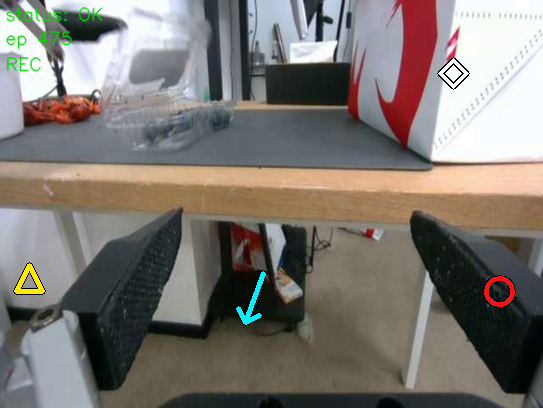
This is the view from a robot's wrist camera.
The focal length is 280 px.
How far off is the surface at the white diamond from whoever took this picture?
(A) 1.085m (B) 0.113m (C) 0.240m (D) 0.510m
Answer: C
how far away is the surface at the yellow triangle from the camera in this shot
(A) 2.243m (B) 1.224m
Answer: B
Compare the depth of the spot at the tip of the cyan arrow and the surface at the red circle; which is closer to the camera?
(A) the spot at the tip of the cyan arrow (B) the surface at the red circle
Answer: B
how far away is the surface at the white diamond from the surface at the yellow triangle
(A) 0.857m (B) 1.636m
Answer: B
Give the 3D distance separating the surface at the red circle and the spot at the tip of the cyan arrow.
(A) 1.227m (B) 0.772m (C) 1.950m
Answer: A
